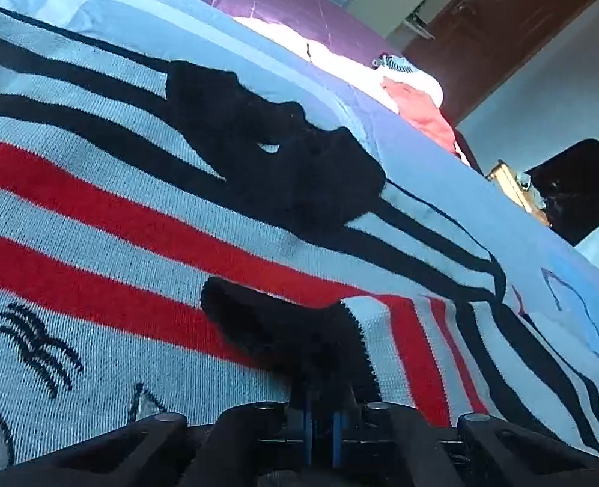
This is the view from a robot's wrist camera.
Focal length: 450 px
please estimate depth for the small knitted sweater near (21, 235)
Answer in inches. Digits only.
5.0

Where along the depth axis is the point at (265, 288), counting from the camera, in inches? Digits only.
7.3

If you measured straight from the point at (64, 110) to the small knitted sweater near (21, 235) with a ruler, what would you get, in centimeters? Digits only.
6.5

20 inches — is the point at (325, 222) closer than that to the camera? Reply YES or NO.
YES

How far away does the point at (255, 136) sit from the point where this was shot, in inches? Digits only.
9.3

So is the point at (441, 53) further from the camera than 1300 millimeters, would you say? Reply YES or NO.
YES

